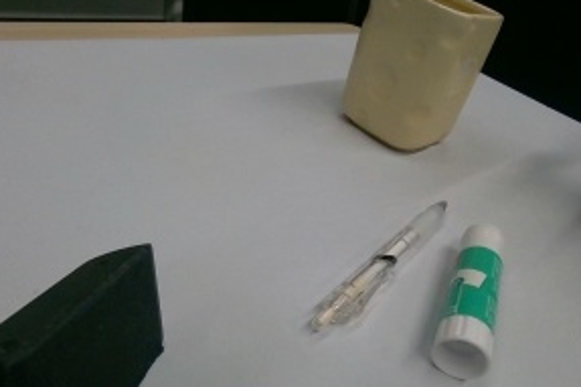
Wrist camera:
Input: For this image, determine the depth of the pen. Use cm. Round it.
Output: 20 cm
Input: the glue stick broader than 1 cm
Output: yes
